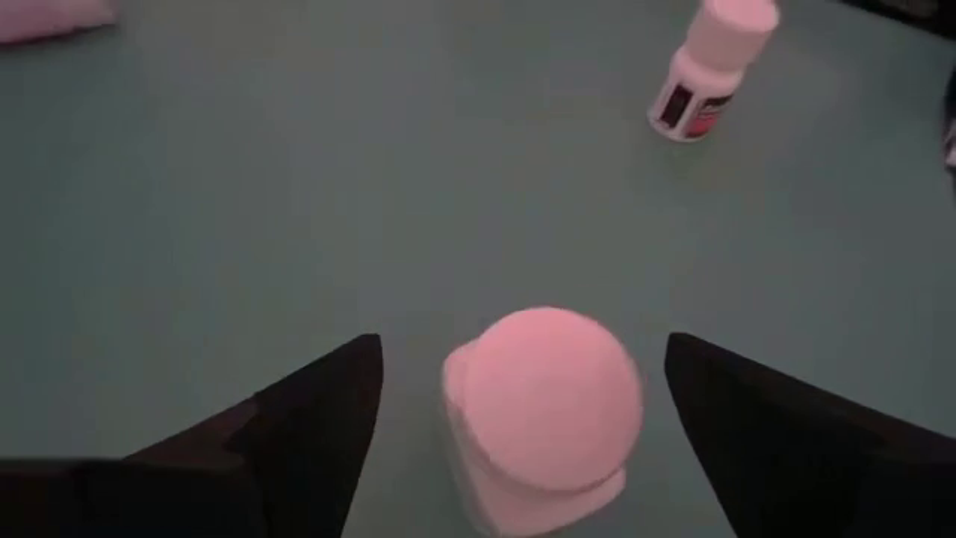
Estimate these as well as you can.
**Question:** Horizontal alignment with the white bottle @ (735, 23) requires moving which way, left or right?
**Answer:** right

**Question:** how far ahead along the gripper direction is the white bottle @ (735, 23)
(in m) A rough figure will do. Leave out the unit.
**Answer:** 0.13

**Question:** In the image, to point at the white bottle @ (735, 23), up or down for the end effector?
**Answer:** up

